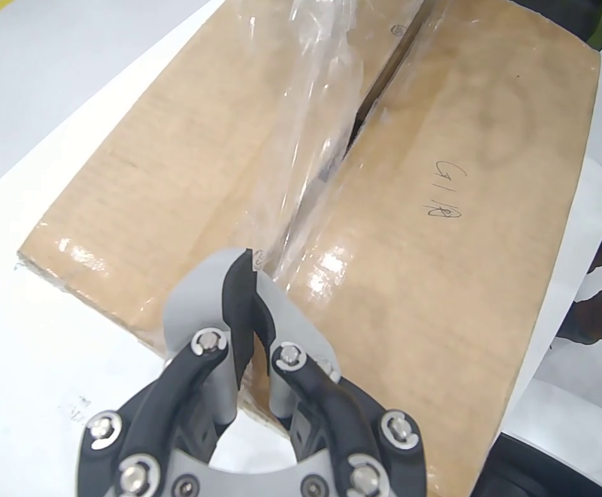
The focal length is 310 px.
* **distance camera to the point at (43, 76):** 46.1in
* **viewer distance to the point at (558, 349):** 37.1in
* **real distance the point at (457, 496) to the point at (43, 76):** 70.6in
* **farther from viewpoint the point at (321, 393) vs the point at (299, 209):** the point at (299, 209)
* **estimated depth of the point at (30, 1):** 52.8in
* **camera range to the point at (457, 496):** 5.1in
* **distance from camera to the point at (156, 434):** 2.3in
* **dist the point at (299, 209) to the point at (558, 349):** 45.0in
